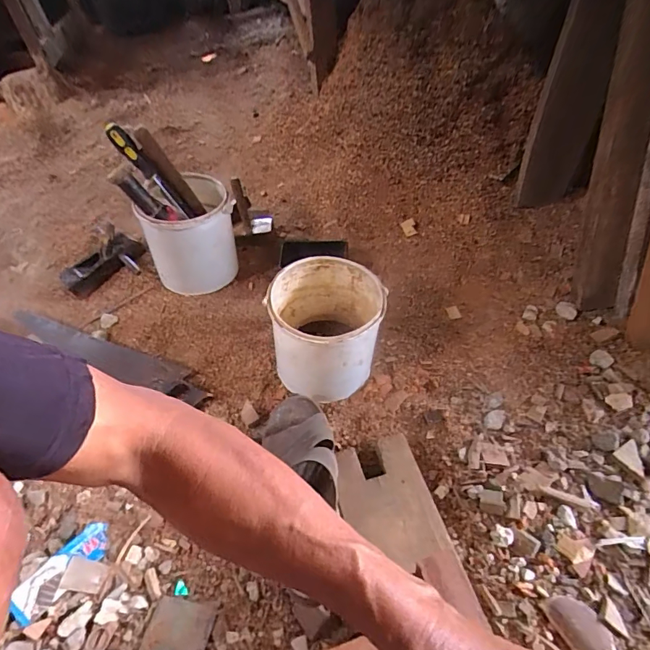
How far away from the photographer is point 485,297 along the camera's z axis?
0.898 m

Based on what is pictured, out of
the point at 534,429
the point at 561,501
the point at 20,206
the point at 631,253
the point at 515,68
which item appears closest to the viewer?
the point at 561,501

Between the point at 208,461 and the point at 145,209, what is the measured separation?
2.076ft

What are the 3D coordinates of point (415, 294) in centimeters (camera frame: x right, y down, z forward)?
(19.1, -6.5, 91.6)

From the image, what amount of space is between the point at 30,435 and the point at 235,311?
68.5 centimetres

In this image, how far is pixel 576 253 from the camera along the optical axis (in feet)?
3.138

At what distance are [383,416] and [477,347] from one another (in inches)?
9.39

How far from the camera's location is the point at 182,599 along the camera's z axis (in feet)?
1.909

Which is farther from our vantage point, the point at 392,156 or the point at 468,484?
the point at 392,156

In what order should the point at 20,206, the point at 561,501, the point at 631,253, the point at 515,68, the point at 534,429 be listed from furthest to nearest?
the point at 20,206 → the point at 515,68 → the point at 631,253 → the point at 534,429 → the point at 561,501

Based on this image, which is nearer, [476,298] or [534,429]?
[534,429]

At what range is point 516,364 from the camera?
0.798 m

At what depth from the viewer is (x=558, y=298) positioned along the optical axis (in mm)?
879

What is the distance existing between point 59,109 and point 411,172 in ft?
4.604

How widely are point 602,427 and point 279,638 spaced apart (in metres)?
0.579

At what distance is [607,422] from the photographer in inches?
27.92

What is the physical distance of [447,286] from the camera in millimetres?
919

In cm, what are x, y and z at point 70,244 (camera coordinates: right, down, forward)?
(-62.6, -19.9, 106.7)

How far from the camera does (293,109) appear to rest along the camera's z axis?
1.420 metres

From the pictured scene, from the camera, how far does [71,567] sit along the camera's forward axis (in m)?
0.612

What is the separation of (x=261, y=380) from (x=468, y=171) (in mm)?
712

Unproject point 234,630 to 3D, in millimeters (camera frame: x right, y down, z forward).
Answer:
(-114, 385, 546)

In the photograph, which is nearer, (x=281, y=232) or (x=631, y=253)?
(x=631, y=253)
